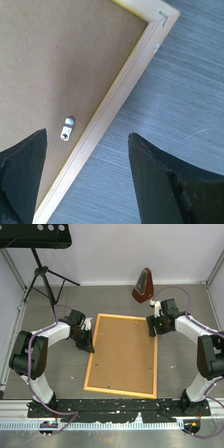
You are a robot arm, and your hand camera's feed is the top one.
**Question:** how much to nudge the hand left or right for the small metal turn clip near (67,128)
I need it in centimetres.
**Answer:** Left: 1.8 centimetres.

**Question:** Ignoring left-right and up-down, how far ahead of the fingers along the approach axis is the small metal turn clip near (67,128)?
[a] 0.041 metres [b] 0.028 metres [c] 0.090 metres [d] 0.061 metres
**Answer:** b

